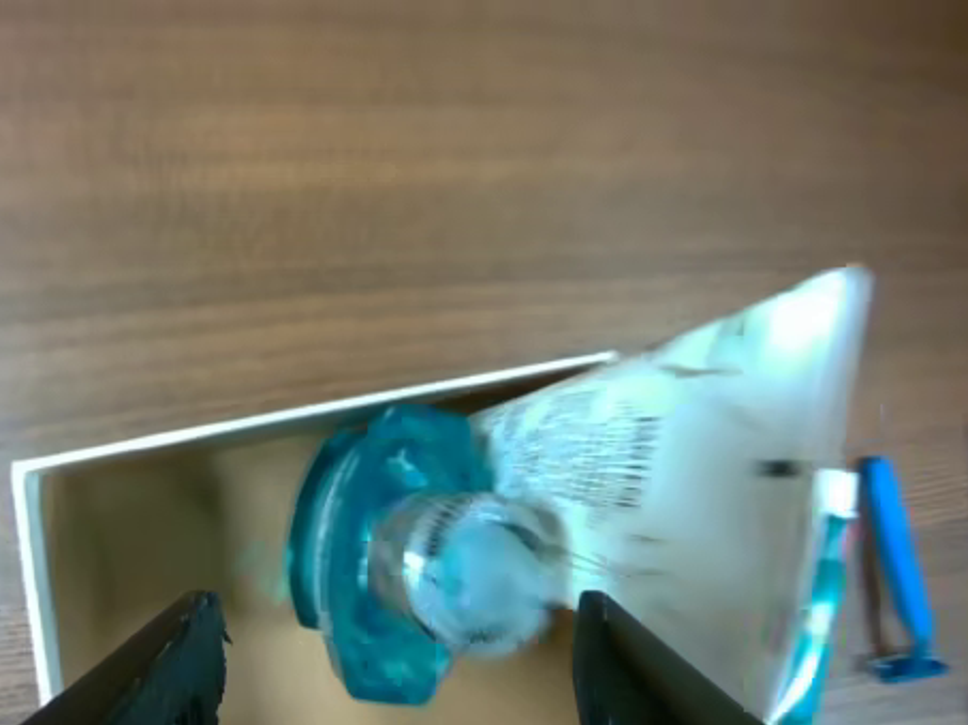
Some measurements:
Counting everything to the gripper's right as seen by the camera, is the razor at (x=898, y=554) one of the things counted?
(1) yes
(2) no
(1)
If the image were rotated 180 degrees, which side would the razor at (x=898, y=554) be on, right or left?
(1) left
(2) right
(1)
